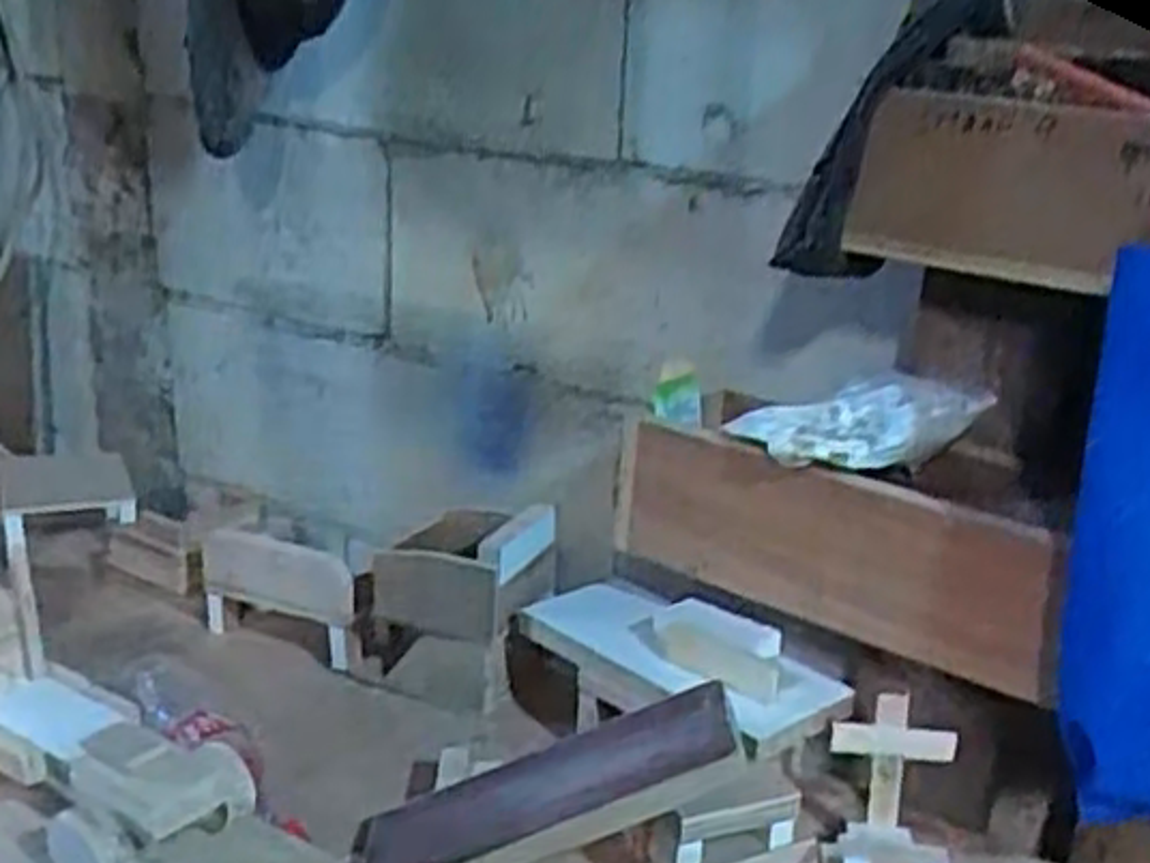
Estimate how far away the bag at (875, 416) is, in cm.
84.0
